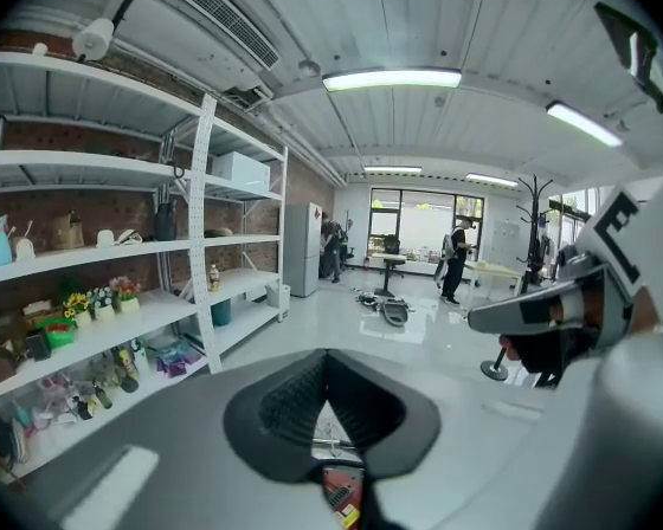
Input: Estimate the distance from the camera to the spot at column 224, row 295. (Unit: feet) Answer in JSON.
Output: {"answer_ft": 3.6}
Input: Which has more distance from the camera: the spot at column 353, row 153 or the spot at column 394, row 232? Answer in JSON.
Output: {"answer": "spot at column 394, row 232"}
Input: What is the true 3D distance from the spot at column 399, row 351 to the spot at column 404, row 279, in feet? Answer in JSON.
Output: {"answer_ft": 9.4}
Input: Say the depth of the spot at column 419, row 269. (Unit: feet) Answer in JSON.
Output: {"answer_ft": 14.8}
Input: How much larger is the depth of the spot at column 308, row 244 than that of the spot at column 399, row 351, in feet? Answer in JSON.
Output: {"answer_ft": 3.2}
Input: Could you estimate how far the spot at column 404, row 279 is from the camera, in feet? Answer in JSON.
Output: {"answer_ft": 13.2}
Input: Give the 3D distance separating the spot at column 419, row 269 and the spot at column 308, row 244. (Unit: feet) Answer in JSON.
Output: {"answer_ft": 11.2}
